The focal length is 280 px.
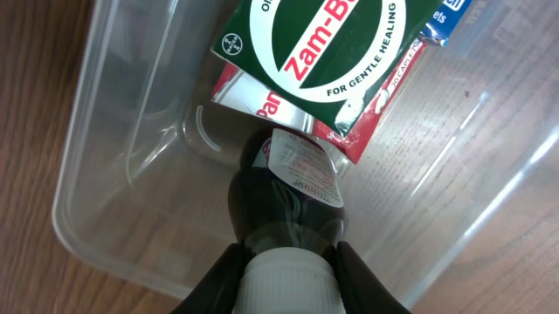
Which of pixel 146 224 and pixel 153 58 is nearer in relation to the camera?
pixel 153 58

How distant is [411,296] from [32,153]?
1.006 feet

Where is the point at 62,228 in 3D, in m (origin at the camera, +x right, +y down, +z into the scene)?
(-0.163, 0.053, 0.209)

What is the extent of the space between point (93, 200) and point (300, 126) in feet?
0.534

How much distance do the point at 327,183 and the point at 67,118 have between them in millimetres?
172

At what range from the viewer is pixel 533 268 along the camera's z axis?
0.230 metres

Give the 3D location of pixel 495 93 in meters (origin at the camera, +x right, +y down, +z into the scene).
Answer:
(0.136, -0.041, 0.179)

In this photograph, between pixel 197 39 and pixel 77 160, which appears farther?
pixel 77 160

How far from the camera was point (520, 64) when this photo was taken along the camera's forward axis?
0.172 meters

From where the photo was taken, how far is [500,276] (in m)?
0.232

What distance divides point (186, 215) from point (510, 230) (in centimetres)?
24.7

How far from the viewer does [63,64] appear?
16.8 centimetres

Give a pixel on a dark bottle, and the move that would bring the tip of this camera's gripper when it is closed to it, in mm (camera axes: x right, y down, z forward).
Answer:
[284, 196], offset (2, -20, 3)

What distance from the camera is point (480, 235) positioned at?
218 millimetres

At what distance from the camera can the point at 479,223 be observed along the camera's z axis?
21.4 cm

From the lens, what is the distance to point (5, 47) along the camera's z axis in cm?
16.5

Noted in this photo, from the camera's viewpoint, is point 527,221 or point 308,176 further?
point 527,221

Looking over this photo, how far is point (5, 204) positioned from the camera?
7.91 inches
